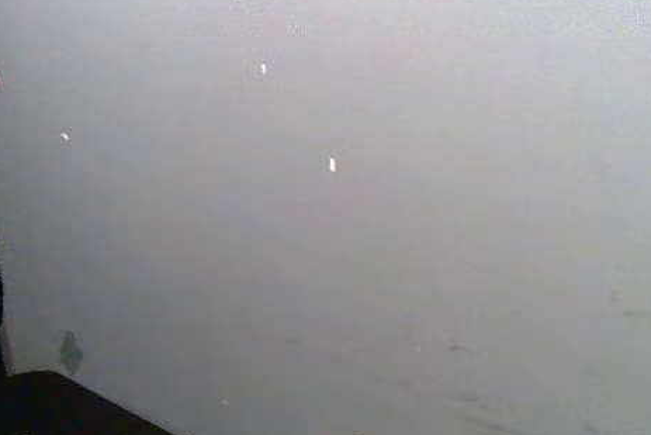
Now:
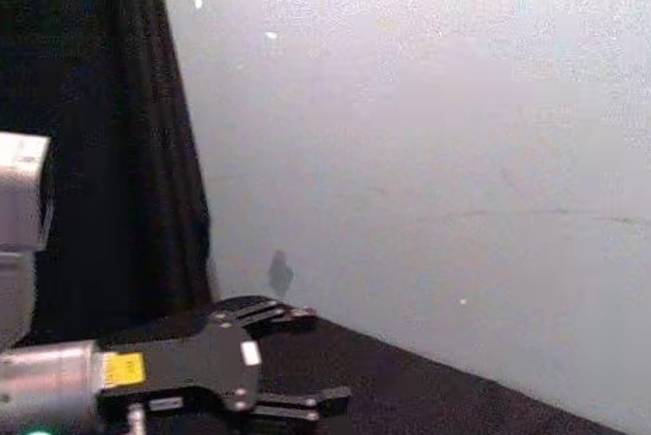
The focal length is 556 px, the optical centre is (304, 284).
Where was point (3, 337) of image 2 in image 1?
out of view
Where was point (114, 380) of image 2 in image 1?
out of view
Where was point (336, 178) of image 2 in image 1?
[122, 277]
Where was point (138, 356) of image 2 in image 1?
out of view
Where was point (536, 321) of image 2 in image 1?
[278, 426]
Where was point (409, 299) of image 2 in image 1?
[184, 394]
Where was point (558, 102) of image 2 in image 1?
[289, 259]
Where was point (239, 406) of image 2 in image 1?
out of view
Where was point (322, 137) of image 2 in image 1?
[110, 239]
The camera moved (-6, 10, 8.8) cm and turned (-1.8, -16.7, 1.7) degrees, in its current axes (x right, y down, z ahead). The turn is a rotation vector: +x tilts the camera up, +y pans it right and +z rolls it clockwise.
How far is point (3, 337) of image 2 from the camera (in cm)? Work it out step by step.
Match in image 1: out of view, so can't triangulate
Depth by eye ≈ 28.4 cm
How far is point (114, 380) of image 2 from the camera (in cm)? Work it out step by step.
Match in image 1: out of view, so can't triangulate
Depth by eye ≈ 32.9 cm
